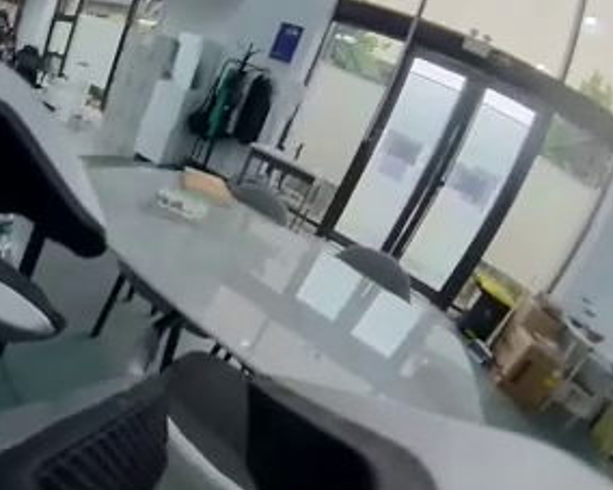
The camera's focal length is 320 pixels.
the depth at pixel <503, 214>?
[1] 2.24 meters [2] 3.65 meters
Answer:
[2] 3.65 meters
Pixel <247, 14> is how far from pixel <503, 214>?
[1] 3.86 meters [2] 2.66 meters
Answer:
[1] 3.86 meters
depth from camera for pixel <331, 234>
[1] 0.60 meters [2] 4.21 meters [3] 1.15 meters [4] 2.20 meters
Answer:
[2] 4.21 meters
